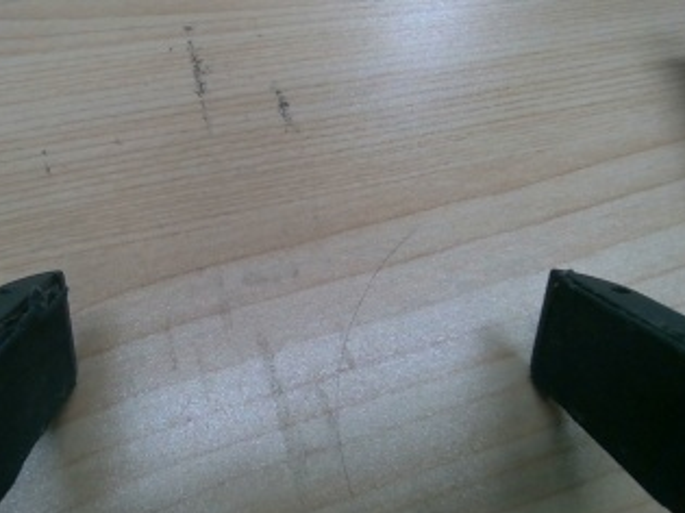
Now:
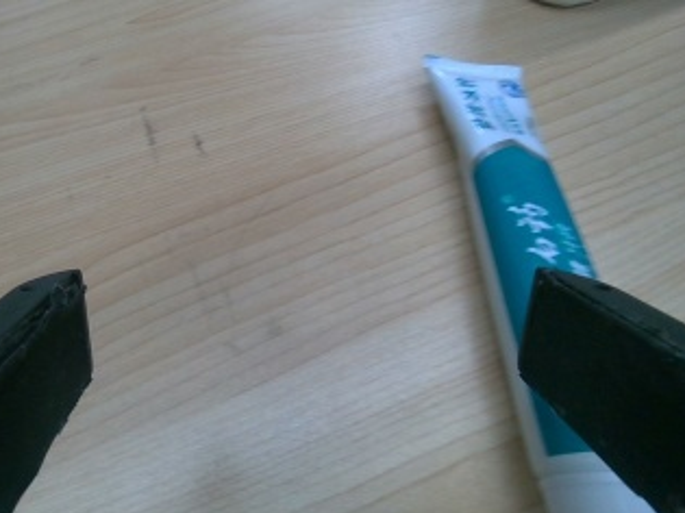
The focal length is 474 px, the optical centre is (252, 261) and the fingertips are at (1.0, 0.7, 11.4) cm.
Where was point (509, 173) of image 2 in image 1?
out of view
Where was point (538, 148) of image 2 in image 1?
out of view
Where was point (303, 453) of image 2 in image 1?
out of view
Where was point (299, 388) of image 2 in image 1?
out of view
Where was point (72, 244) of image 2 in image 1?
[43, 263]
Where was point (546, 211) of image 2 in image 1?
out of view
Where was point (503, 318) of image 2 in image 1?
out of view
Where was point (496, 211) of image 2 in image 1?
out of view
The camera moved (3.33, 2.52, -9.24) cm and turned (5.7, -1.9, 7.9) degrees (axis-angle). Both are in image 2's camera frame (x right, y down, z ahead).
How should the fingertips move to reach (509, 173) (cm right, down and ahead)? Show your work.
Match in image 1: out of view, so can't triangulate
Depth ≈ 16.7 cm
Right of the camera = (x - centre x) · depth / focal length = (509 - 252) · 16.7 / 474 = 9.1 cm
Down from the camera = (y - centre y) · depth / focal length = (173 - 261) · 16.7 / 474 = -3.1 cm
Offset = (right, down, depth) - fingertips = (9.1, -3.1, 16.7) - (1.0, 0.7, 11.4) = (8.1, -3.8, 5.3) cm
Between the fingers? no
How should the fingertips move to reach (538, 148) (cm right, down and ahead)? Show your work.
Match in image 1: out of view, so can't triangulate
Depth ≈ 17.9 cm
Right of the camera = (x - centre x) · depth / focal length = (538 - 252) · 17.9 / 474 = 10.8 cm
Down from the camera = (y - centre y) · depth / focal length = (148 - 261) · 17.9 / 474 = -4.3 cm
Offset = (right, down, depth) - fingertips = (10.8, -4.3, 17.9) - (1.0, 0.7, 11.4) = (9.8, -5.0, 6.5) cm
Between the fingers? no
